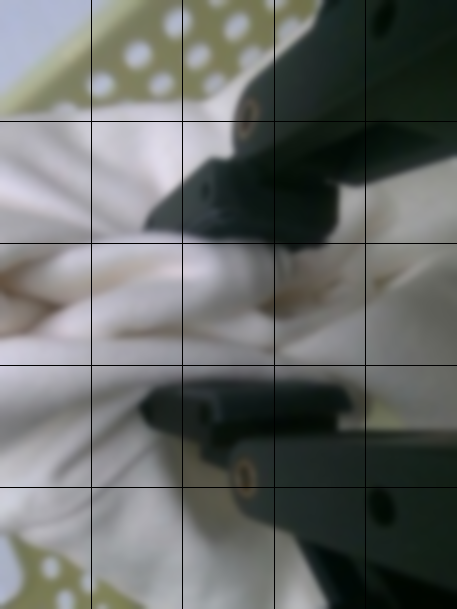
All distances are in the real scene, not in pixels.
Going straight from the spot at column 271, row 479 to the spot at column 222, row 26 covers 15 cm.
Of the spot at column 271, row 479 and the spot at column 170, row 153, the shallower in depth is the spot at column 271, row 479.
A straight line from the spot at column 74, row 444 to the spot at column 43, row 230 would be 4 cm long.
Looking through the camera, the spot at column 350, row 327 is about 10 cm away.
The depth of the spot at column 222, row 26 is 16 cm.
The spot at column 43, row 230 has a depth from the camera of 10 cm.
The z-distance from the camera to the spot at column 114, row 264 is 9 cm.
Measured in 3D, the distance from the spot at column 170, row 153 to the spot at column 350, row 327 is 6 cm.
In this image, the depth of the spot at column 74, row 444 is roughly 9 cm.
